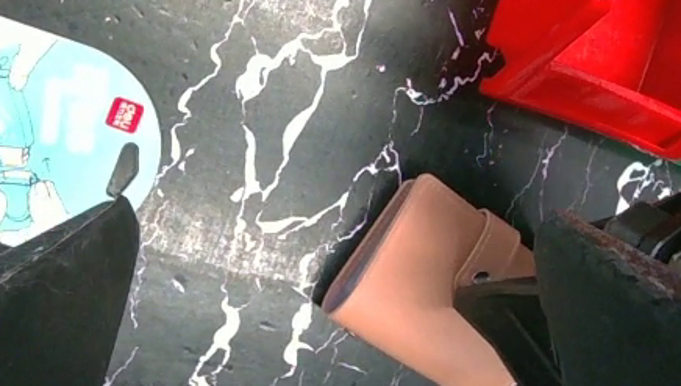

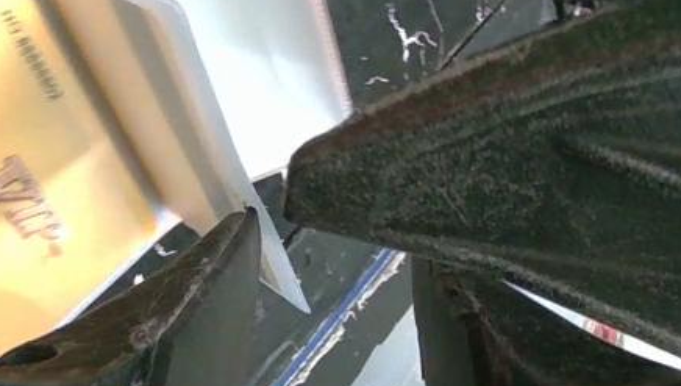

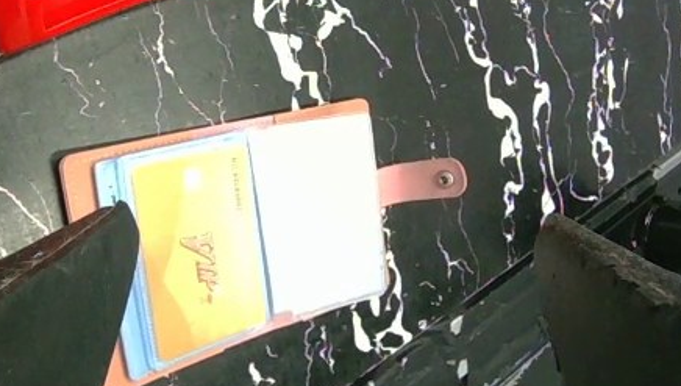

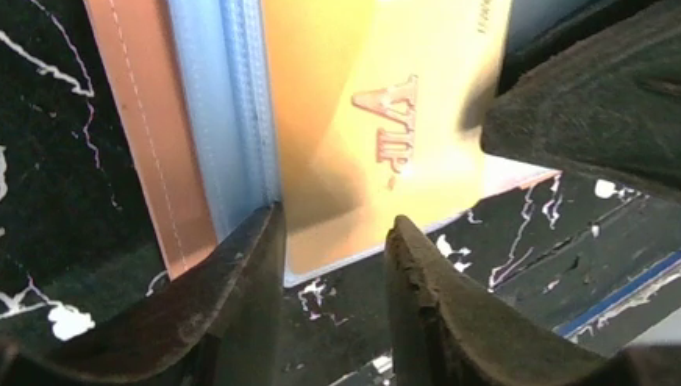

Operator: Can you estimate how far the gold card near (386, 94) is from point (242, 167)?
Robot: 0.033 metres.
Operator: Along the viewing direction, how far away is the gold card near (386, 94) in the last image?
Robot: 0.140 metres.
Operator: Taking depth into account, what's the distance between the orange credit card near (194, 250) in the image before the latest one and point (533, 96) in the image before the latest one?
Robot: 0.264 metres.
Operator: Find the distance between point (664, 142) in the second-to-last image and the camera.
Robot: 0.573 metres.
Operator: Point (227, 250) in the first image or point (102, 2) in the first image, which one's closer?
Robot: Point (102, 2) in the first image.
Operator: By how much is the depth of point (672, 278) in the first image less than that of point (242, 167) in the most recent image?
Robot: 0.036 metres.
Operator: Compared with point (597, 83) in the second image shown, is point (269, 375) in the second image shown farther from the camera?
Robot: Yes.
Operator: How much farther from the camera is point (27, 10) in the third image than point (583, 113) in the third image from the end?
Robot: 0.143 metres.
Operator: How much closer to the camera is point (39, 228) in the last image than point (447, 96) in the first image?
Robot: 0.177 metres.
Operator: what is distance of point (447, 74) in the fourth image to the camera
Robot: 0.144 metres.
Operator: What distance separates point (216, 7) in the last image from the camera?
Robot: 0.111 metres.
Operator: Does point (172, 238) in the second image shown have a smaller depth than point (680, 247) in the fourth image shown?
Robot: Yes.
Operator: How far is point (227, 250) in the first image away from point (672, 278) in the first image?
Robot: 0.212 metres.
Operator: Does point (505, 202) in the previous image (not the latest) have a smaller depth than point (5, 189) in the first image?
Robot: No.
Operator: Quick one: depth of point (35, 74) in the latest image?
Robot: 0.114 metres.
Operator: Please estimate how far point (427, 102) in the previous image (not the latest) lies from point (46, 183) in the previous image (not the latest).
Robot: 0.214 metres.
